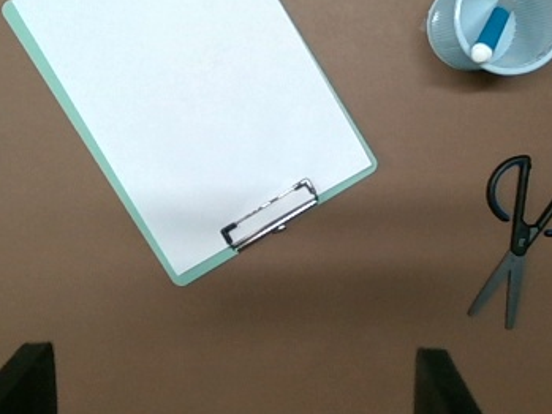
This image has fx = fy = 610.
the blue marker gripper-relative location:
Right by 16.1 cm, up by 9.1 cm, forward by 29.3 cm.
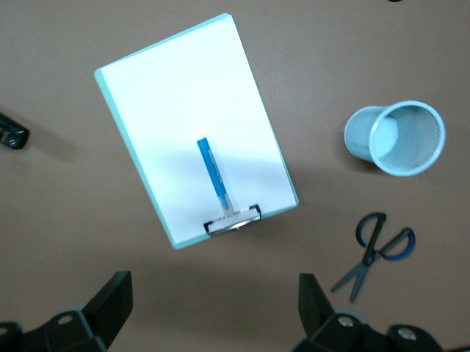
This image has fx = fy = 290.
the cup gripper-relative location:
Right by 25.4 cm, up by 9.1 cm, forward by 26.0 cm.
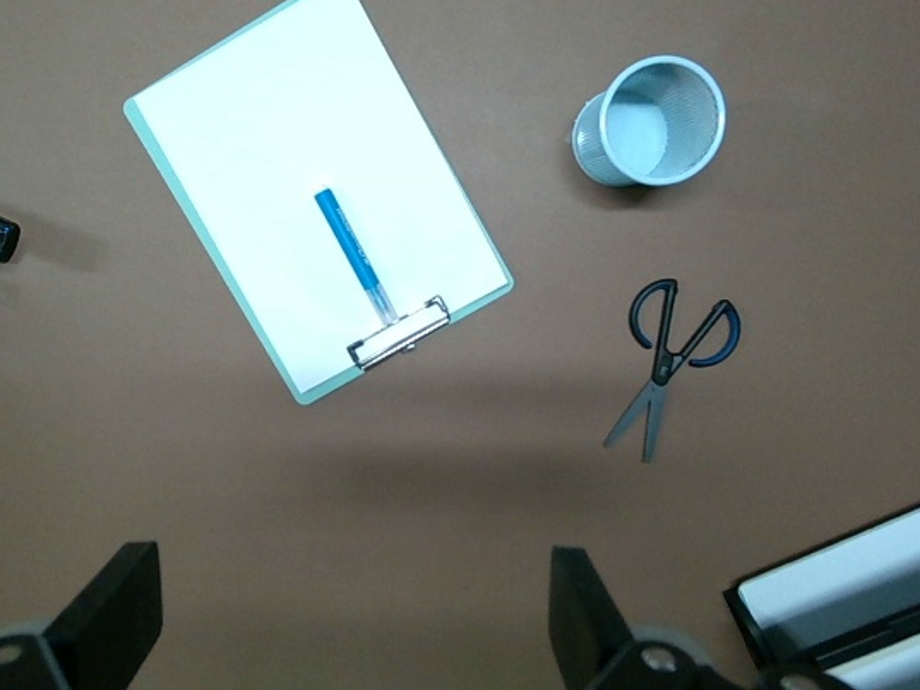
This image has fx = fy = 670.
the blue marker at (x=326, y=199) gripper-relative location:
Left by 5.2 cm, up by 11.8 cm, forward by 41.8 cm.
